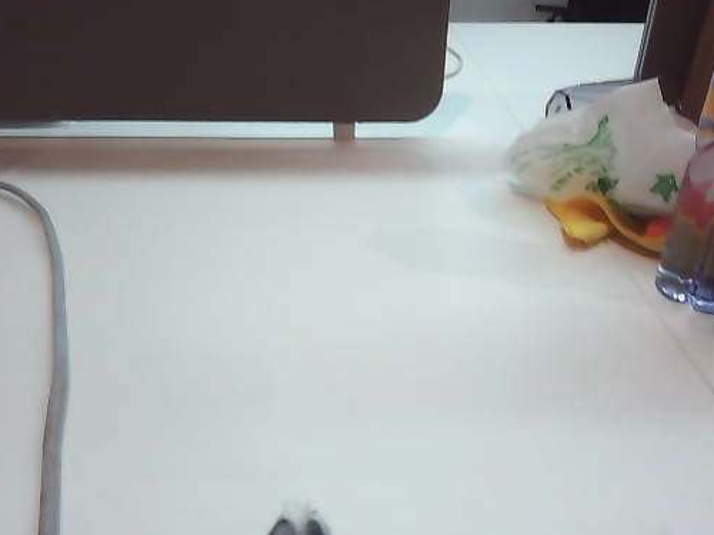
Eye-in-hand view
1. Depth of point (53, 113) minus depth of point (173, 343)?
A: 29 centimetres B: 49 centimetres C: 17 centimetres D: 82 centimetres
A
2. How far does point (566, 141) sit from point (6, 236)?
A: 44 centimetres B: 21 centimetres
A
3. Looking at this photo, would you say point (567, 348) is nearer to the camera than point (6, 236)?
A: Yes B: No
A
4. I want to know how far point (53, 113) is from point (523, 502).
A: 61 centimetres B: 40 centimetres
A
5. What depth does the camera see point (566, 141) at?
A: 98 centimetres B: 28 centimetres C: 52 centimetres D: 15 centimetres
C
